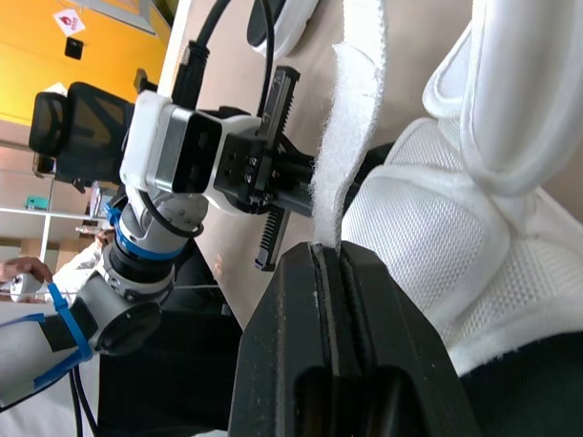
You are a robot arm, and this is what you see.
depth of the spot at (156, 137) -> 173 mm
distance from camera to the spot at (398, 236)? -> 129 mm
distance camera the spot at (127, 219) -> 291 mm
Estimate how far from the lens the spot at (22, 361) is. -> 283 mm
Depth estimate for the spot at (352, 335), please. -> 62 mm
